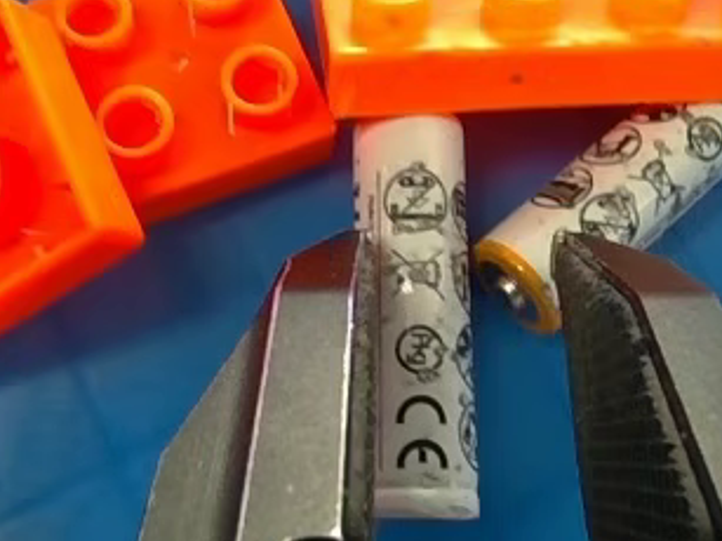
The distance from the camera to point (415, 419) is 10.1 cm.
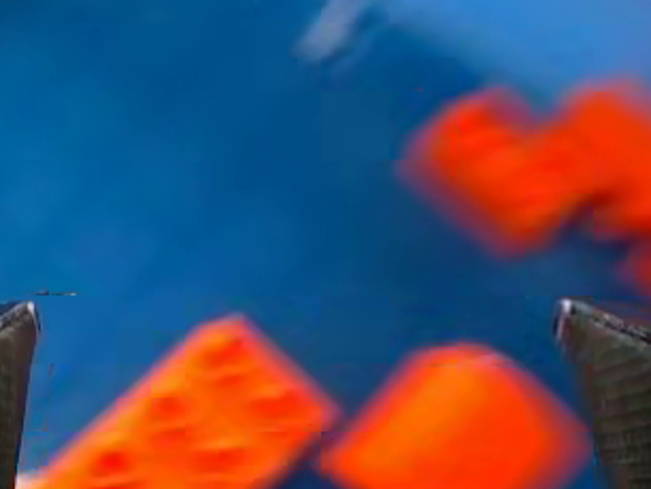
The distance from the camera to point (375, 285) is 18.0 cm.
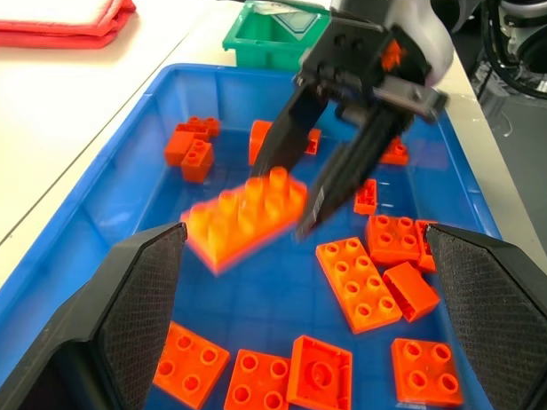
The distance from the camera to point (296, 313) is 20.2 cm.
